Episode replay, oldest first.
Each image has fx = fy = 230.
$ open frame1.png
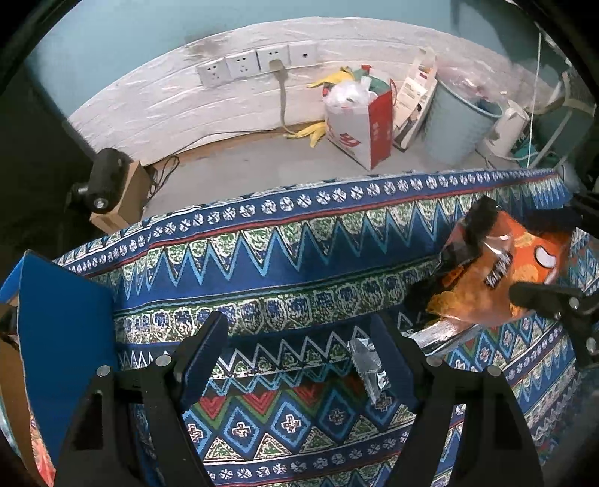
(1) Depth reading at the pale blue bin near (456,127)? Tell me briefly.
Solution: Maybe 49.0 centimeters.
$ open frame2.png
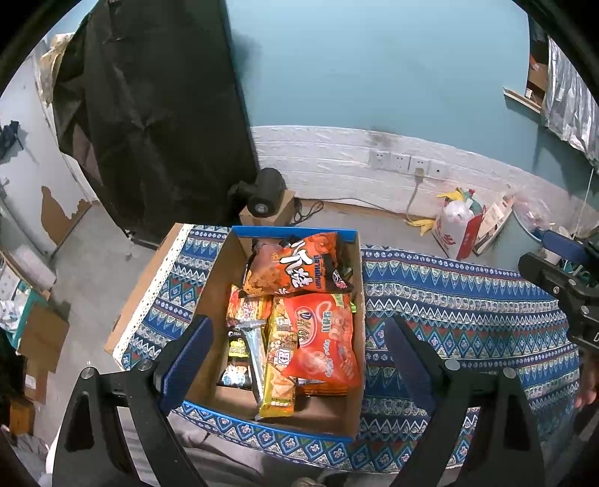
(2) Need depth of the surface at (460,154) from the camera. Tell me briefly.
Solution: Maybe 67.9 centimeters.
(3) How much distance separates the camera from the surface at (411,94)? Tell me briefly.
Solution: Depth: 58.9 centimeters.
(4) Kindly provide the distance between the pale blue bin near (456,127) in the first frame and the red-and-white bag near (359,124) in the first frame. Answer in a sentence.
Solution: It comes to 33.7 centimeters.
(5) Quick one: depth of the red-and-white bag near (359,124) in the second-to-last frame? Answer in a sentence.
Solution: It's 47.3 centimeters away.
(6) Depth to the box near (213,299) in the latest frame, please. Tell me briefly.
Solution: Somewhere near 34.4 centimeters.
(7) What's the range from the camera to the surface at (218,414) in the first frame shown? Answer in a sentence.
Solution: The surface at (218,414) in the first frame shown sits about 12.8 centimeters away.
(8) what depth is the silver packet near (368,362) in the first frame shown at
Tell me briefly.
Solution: About 13.4 centimeters from the camera.
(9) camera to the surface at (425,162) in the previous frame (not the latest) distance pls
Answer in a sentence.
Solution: I'd estimate 65.2 centimeters.
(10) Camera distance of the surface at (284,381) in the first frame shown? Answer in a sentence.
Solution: It's roughly 14.5 centimeters from the lens.
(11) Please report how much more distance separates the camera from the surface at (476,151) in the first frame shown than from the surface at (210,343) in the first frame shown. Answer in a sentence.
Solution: I'd say 57.3 centimeters.
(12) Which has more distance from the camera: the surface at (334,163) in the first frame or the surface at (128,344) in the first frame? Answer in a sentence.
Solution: The surface at (334,163) in the first frame is farther.
